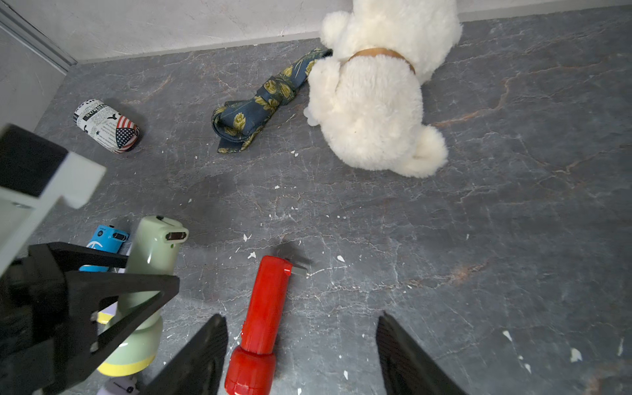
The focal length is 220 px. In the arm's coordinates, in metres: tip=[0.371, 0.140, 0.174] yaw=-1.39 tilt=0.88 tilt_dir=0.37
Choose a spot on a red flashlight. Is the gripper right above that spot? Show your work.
Red flashlight: at (267, 305)
Where the gripper would land: (337, 307)
Offset right in the picture ≈ -0.068 m
Offset up in the picture ≈ 0.002 m
Picture right, in the arm's axes = (cos(yaw), sin(yaw)) = (cos(-1.39), sin(-1.39)) = (0.180, -0.984)
Picture up, in the arm's axes = (-sin(yaw), cos(yaw)) = (0.984, 0.180)
Move = offset right × picture right + offset up × picture up = -0.068 × (0.180, -0.984) + 0.002 × (0.984, 0.180) = (-0.010, 0.067) m
New position = tip + move = (0.371, 0.140) + (-0.010, 0.067) = (0.361, 0.207) m
Distance to move = √((-0.010)² + 0.067²) = 0.068 m
Lined up (within 0.02 m)? 0.068 ≥ 0.02, so no
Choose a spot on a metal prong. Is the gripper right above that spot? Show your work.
Metal prong: at (298, 270)
Where the gripper would land: (337, 307)
Offset right in the picture ≈ -0.038 m
Offset up in the picture ≈ 0.034 m
Picture right, in the arm's axes = (cos(yaw), sin(yaw)) = (cos(-1.39), sin(-1.39)) = (0.180, -0.984)
Picture up, in the arm's axes = (-sin(yaw), cos(yaw)) = (0.984, 0.180)
Move = offset right × picture right + offset up × picture up = -0.038 × (0.180, -0.984) + 0.034 × (0.984, 0.180) = (0.027, 0.044) m
New position = tip + move = (0.371, 0.140) + (0.027, 0.044) = (0.398, 0.184) m
Distance to move = √(0.027² + 0.044²) = 0.052 m
Lined up (within 0.02 m)? 0.052 ≥ 0.02, so no
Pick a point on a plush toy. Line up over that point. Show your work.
Plush toy: at (376, 102)
Where the gripper would land: (337, 307)
Offset right in the picture ≈ 0.050 m
Offset up in the picture ≈ 0.159 m
Picture right, in the arm's axes = (cos(yaw), sin(yaw)) = (cos(-1.39), sin(-1.39)) = (0.180, -0.984)
Picture up, in the arm's axes = (-sin(yaw), cos(yaw)) = (0.984, 0.180)
Move = offset right × picture right + offset up × picture up = 0.050 × (0.180, -0.984) + 0.159 × (0.984, 0.180) = (0.165, -0.021) m
New position = tip + move = (0.371, 0.140) + (0.165, -0.021) = (0.536, 0.119) m
Distance to move = √(0.165² + (-0.021)²) = 0.166 m
Already lined up (within 0.02 m)? 0.166 ≥ 0.02, so no
